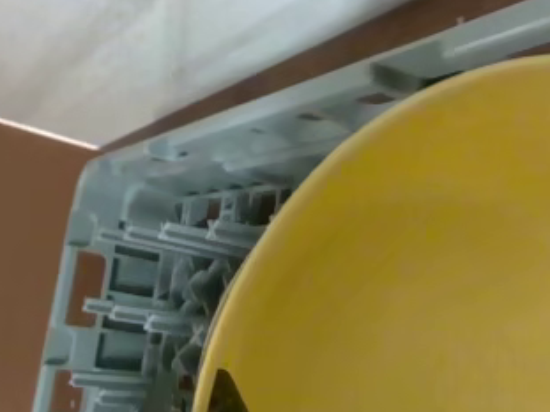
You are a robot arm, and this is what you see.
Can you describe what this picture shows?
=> A close-up view shows a large yellow bowl resting in a grey plastic dish rack, with a brown surface and a pale panel behind it.
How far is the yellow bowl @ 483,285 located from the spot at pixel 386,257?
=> 1.0 inches
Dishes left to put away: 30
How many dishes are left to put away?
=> There are 30 dishes left to put away.
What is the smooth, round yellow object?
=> A yellow bowl
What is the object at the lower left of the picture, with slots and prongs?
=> It is a grey plastic dish rack.
